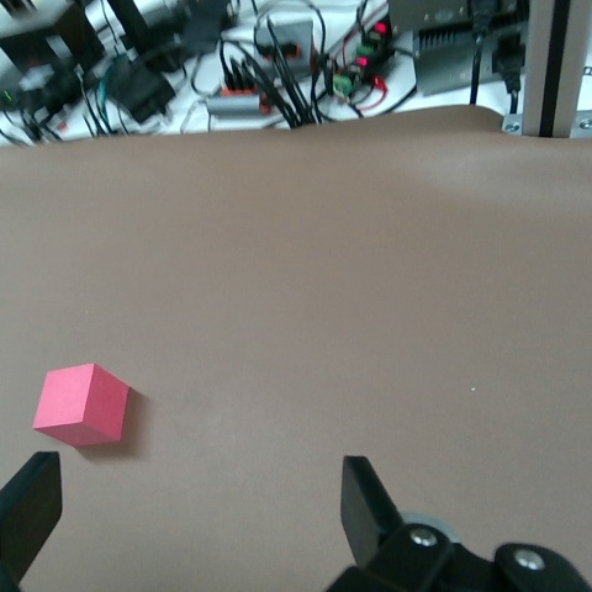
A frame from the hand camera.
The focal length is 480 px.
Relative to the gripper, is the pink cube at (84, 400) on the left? yes
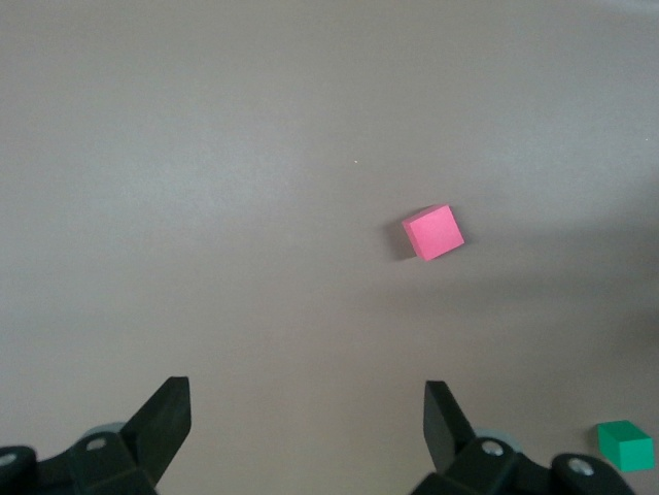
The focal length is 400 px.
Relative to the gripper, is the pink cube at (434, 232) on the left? no
